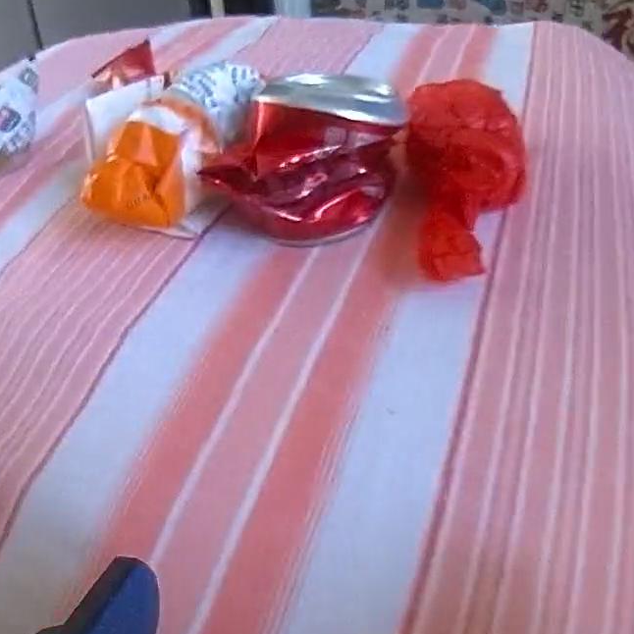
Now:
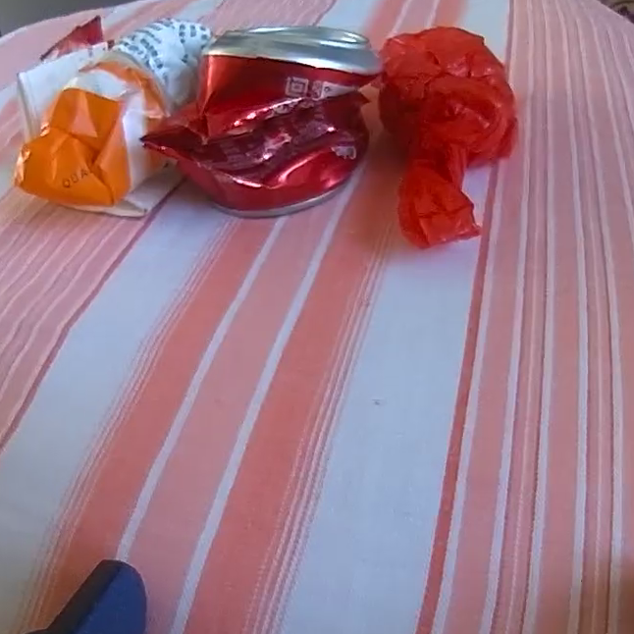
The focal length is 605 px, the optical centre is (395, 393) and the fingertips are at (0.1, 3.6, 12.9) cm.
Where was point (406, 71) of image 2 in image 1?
[430, 122]
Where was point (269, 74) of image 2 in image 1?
[311, 123]
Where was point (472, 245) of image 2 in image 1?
[479, 282]
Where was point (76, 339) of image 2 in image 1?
[134, 342]
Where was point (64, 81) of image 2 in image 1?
[127, 113]
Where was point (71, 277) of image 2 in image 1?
[128, 287]
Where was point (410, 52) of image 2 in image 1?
[435, 103]
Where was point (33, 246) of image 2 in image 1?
[92, 257]
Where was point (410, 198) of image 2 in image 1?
[428, 239]
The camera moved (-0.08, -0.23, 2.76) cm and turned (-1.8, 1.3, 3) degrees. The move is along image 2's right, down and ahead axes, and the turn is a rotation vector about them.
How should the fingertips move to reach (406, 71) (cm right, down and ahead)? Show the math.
In image 1: (430, 122)
Lens distortion: too large to triangulate
Depth ≈ 18.0 cm
Right of the camera ≈ 0.4 cm
Down from the camera ≈ -10.7 cm
From the fingertips = (right, down, depth) - fingertips = (0.4, -10.7, 18.0) - (0.1, 3.6, 12.9) = (0.3, -14.3, 5.1) cm
If I closed now, would that point be between the fingertips? no
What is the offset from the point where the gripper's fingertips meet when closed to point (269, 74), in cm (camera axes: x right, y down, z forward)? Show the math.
In image 1: (311, 123)
Lens distortion: too large to triangulate
Depth ≈ 15.4 cm
Right of the camera ≈ -3.6 cm
Down from the camera ≈ -9.2 cm
From the fingertips = (right, down, depth) - fingertips = (-3.6, -9.2, 15.4) - (0.1, 3.6, 12.9) = (-3.7, -12.8, 2.5) cm
If I closed now, would that point be between the fingertips? no
